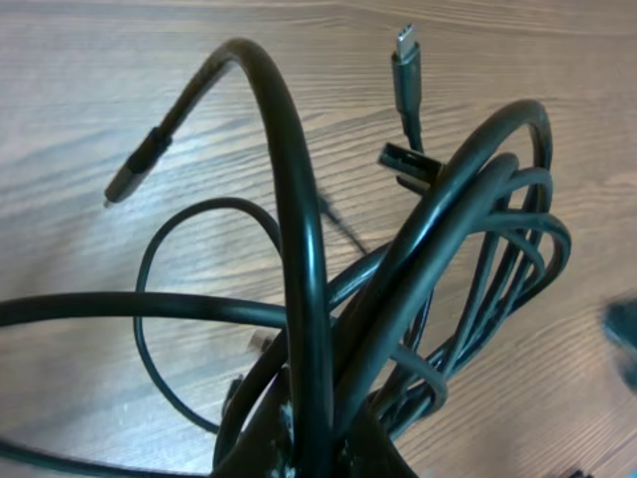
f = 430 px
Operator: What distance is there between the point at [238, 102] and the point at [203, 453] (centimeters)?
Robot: about 28.9 cm
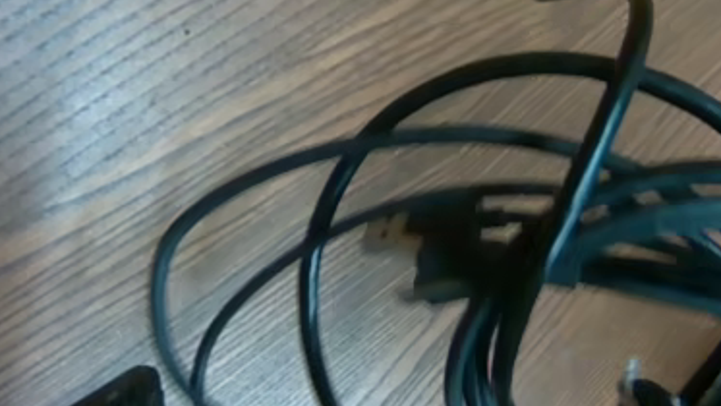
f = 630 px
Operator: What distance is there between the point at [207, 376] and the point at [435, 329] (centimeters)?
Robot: about 13.2 cm
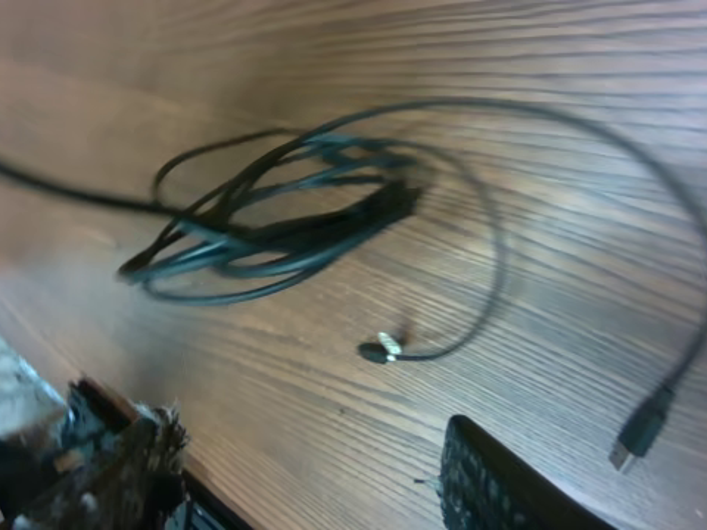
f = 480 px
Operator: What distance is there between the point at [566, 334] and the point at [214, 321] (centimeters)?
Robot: about 29.6 cm
